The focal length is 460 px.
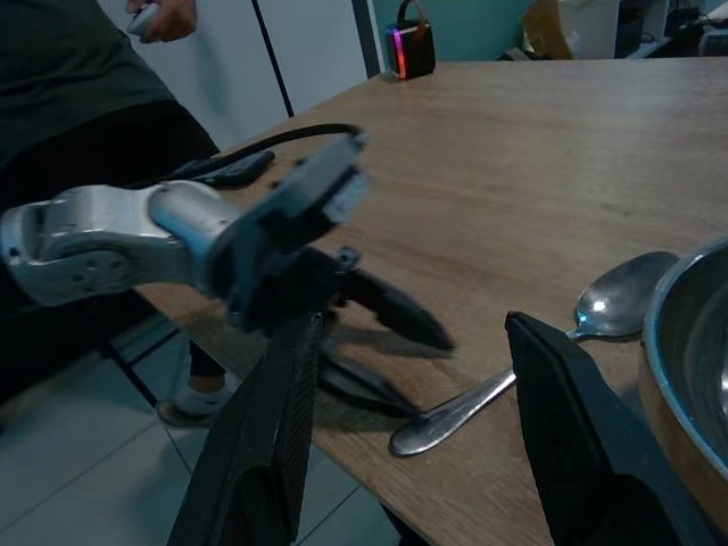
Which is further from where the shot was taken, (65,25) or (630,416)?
(65,25)

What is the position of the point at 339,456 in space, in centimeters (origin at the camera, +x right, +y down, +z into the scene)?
(-1.0, 8.1, 19.9)

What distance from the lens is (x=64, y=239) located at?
0.762ft

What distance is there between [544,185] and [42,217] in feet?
1.090

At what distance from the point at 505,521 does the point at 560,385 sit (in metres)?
0.111

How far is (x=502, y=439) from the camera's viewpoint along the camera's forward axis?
0.189 meters

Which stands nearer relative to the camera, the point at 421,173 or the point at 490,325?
the point at 490,325

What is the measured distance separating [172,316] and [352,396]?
0.180m

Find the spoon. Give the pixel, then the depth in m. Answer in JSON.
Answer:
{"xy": [615, 300], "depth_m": 0.233}

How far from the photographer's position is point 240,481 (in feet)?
0.207

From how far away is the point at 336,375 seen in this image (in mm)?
219

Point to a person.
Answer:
(79, 91)

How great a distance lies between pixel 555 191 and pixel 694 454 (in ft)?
0.856

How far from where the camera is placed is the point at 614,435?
0.068 metres

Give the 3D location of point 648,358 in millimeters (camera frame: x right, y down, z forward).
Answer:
(85, 27, 137)

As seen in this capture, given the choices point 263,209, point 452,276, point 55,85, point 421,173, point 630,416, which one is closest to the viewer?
point 630,416

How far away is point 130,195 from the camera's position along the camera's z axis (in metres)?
0.253

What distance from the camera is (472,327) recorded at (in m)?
0.245

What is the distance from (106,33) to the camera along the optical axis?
2.762 ft
